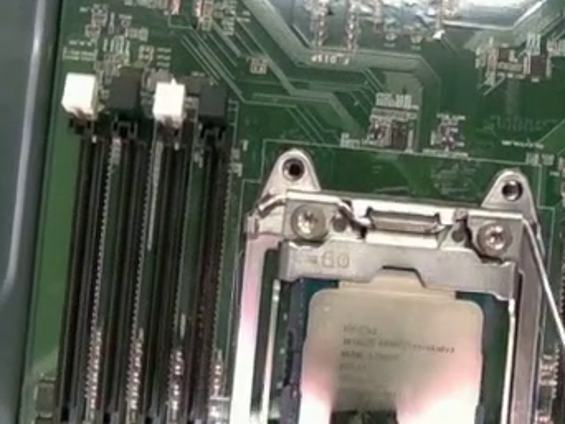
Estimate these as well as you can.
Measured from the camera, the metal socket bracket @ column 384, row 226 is 16 cm away.
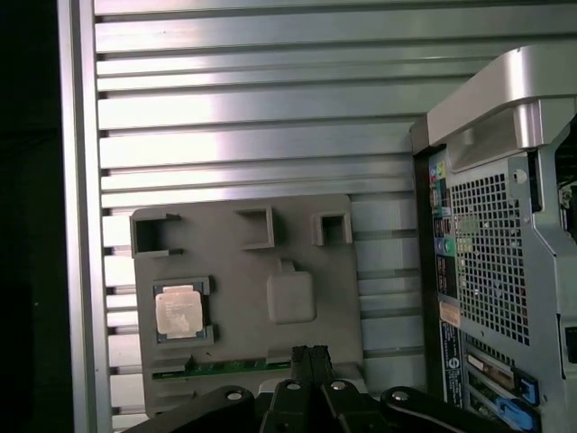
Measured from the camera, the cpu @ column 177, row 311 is 34 cm away.
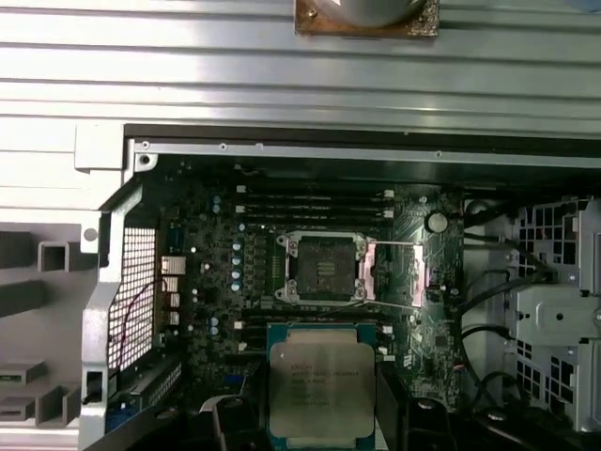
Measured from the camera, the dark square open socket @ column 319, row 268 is 38 cm away.
